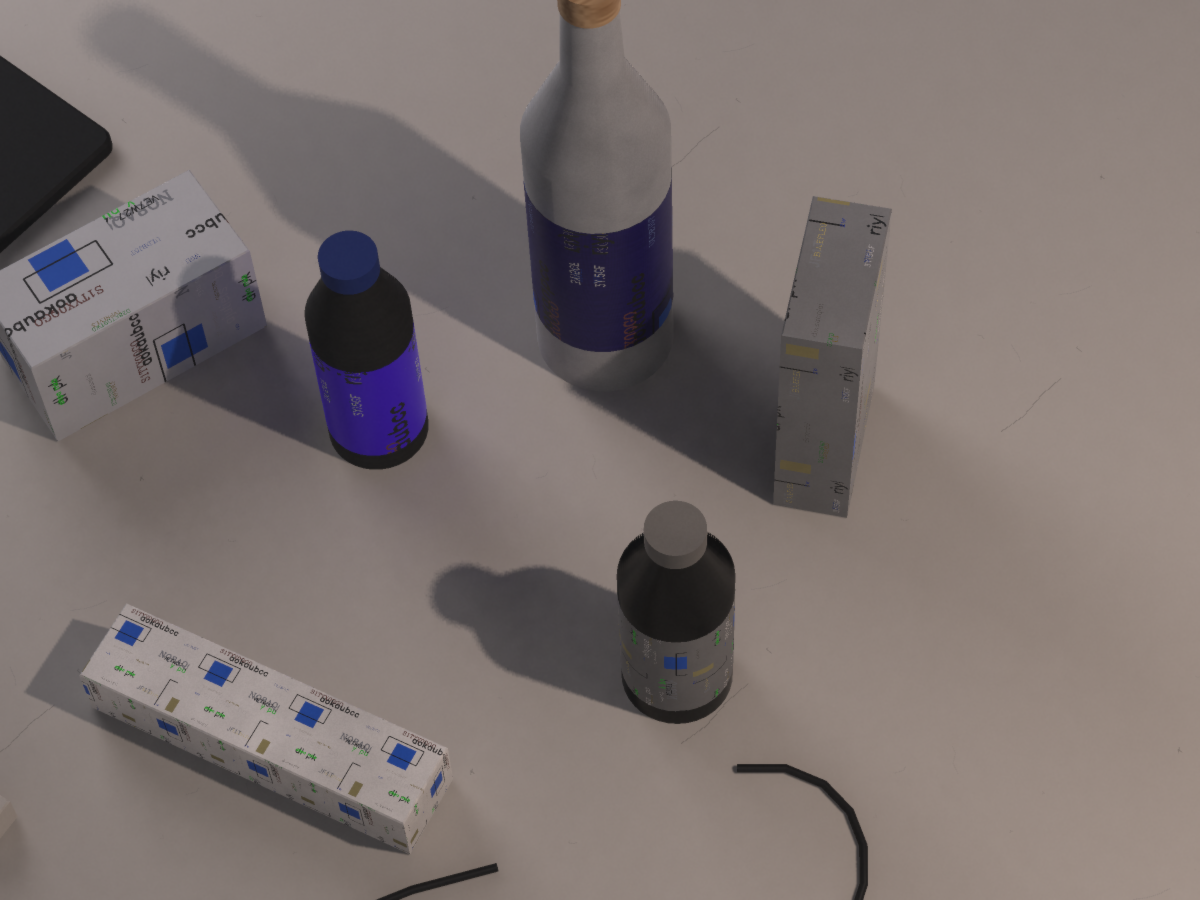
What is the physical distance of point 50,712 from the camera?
1.490 metres

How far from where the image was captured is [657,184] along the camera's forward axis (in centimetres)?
144.2

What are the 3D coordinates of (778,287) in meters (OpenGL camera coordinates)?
(0.100, 0.091, -1.613)

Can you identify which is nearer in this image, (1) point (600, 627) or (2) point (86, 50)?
(1) point (600, 627)

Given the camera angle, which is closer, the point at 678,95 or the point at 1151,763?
the point at 1151,763

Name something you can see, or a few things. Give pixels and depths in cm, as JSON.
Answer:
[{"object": "box", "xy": [830, 355], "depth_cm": 140.3}]

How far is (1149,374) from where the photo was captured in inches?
62.06

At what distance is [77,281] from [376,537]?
0.690 feet

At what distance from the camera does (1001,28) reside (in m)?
1.703

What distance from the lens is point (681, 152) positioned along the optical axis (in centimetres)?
166.3

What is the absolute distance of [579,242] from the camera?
1.460 meters

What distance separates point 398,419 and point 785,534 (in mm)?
214

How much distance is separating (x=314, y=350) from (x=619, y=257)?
0.164 m

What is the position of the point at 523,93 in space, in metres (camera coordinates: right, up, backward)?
(-0.045, 0.209, -1.688)

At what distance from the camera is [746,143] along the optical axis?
1665 mm

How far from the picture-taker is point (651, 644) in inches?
55.33

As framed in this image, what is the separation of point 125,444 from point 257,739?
0.719 ft

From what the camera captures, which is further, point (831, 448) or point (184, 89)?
point (184, 89)
